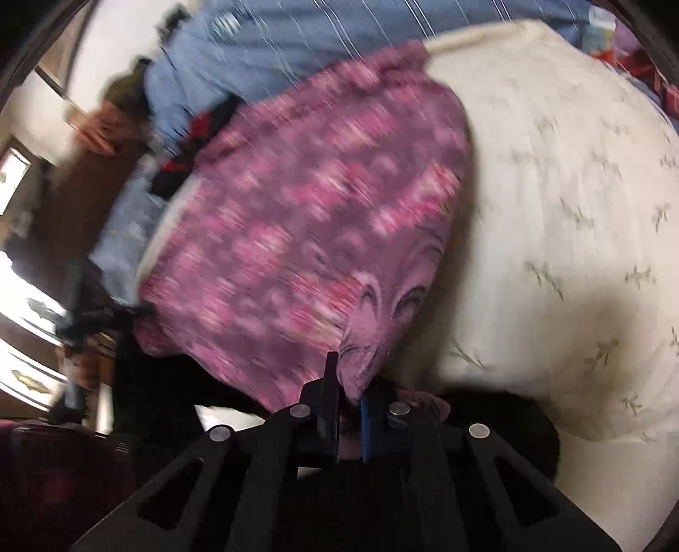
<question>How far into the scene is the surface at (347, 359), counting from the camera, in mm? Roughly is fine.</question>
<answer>Depth: 103 mm.</answer>
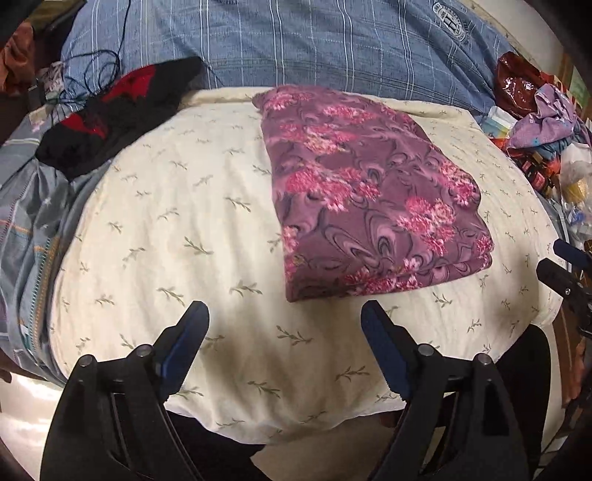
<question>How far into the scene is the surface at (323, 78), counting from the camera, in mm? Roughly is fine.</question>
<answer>Depth: 389 mm.</answer>
